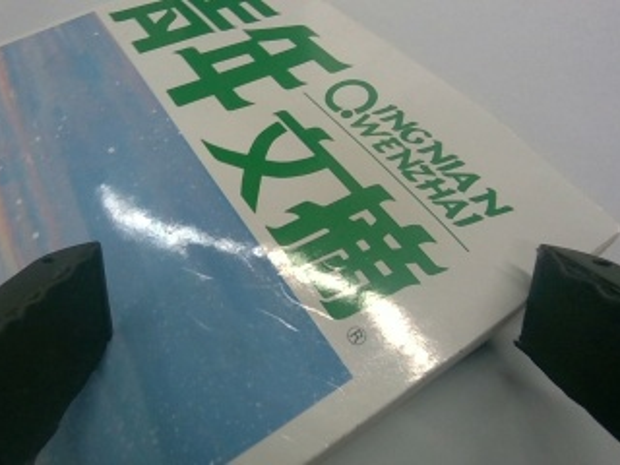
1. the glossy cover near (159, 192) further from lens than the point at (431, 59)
no
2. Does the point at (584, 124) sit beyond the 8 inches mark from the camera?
no
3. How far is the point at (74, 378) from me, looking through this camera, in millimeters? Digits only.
69
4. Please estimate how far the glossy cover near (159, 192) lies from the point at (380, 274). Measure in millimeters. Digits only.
57
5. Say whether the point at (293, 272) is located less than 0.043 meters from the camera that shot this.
no
